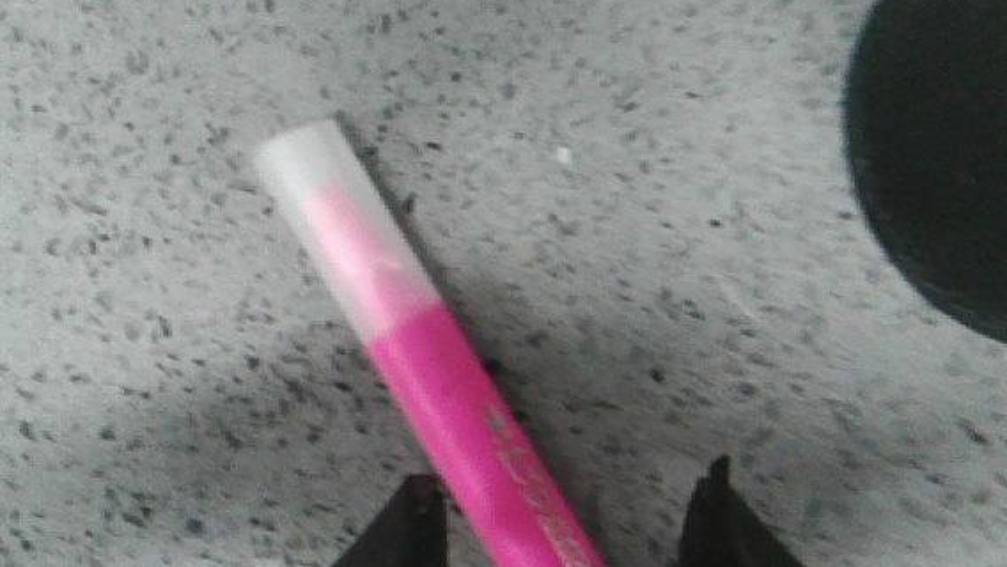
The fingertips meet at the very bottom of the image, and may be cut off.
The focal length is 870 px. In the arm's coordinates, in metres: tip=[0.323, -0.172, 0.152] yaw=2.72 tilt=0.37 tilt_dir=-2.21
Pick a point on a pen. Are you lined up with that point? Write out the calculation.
Pen: at (479, 470)
Going straight down, the gripper lands at: (547, 494)
Gap right in the picture ≈ -0.011 m
Gap up in the picture ≈ 0.004 m
Picture right, in the arm's axes = (cos(yaw), sin(yaw)) = (cos(2.72), sin(2.72)) = (-0.912, 0.409)
Picture up, in the arm's axes = (-sin(yaw), cos(yaw)) = (-0.409, -0.912)
Move = gap right * picture right + gap up * picture up = -0.011 * (-0.912, 0.409) + 0.004 * (-0.409, -0.912) = (0.008, -0.008) m
New position = tip + move = (0.323, -0.172) + (0.008, -0.008) = (0.331, -0.180) m
Distance to move = sqrt(0.008^2 + (-0.008)^2) = 0.011 m
Lined up (within 0.02 m)? 0.011 < 0.02, so yes
